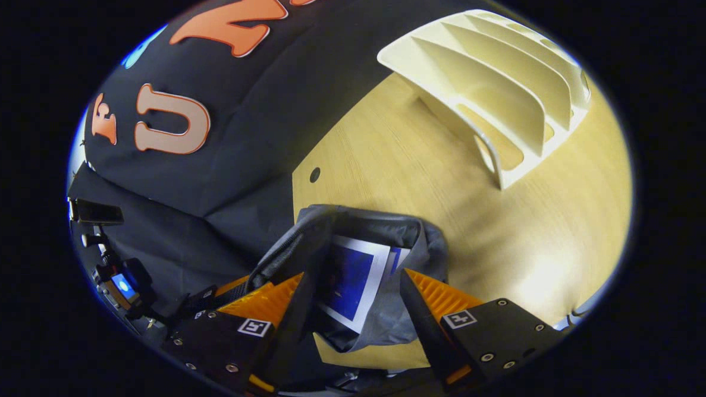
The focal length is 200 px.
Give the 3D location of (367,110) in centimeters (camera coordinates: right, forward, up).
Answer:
(4.4, 49.7, 28.9)

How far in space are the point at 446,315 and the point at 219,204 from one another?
90.4 centimetres

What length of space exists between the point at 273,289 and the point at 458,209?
0.258 meters

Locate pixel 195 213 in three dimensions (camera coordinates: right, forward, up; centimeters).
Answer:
(-73.4, 66.4, -7.9)

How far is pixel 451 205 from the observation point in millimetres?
261

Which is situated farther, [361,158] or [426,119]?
[361,158]

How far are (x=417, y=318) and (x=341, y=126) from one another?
598 mm

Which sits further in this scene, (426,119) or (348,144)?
(348,144)

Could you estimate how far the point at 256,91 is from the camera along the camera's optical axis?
0.369 metres

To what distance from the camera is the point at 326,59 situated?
1.145 feet

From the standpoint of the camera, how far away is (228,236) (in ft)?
2.367

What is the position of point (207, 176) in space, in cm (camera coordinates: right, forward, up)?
(-54.2, 55.6, 9.2)

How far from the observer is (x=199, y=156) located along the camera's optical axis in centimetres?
46.5

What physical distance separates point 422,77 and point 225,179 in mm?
725

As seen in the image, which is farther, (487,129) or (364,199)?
(364,199)

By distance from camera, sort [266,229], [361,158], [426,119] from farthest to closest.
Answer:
1. [266,229]
2. [361,158]
3. [426,119]

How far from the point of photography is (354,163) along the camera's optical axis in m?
0.473

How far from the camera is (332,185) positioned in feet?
1.693

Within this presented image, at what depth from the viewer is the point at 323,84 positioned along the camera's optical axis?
0.425 m

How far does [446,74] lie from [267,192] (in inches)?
30.76

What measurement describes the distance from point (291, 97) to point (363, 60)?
9.02 inches

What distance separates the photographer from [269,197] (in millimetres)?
778

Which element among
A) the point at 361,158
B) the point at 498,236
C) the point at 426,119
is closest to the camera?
the point at 498,236
